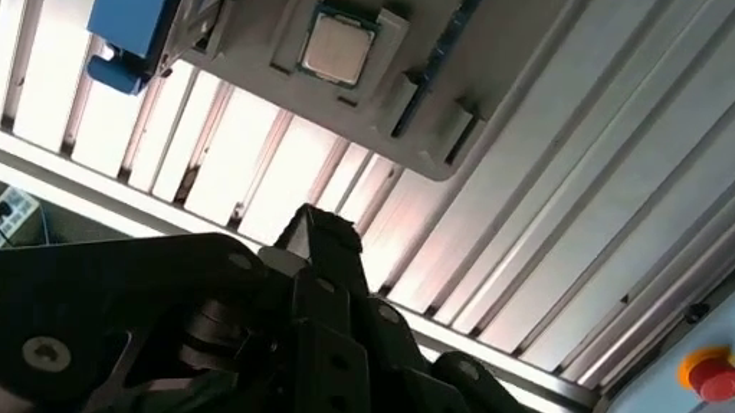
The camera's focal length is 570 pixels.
If you tore the picture into two strips with a vertical tear separating the small square silver processor chip near x=338, y=43 from the red button near x=715, y=380, which strip would the small square silver processor chip near x=338, y=43 be on, the right or left strip?
(A) left
(B) right
A
Would the red button near x=715, y=380 survive a crop that discards the left half of the image?
(A) yes
(B) no
A
